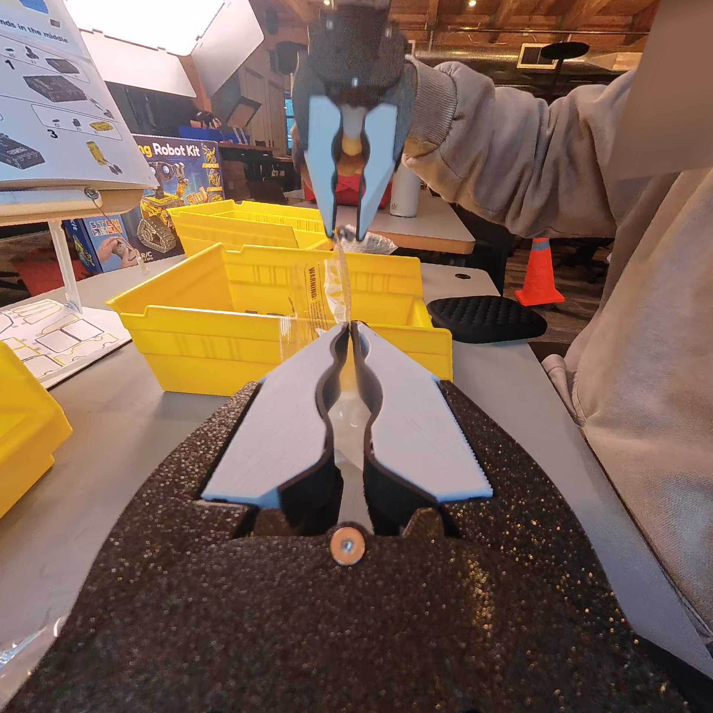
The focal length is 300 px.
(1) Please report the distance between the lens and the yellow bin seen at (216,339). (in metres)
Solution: around 0.261 metres
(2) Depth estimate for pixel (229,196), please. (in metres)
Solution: around 0.864 metres
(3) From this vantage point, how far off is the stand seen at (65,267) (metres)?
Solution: around 0.357 metres
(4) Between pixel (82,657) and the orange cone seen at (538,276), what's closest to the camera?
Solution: pixel (82,657)
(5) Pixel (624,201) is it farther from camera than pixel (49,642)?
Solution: yes
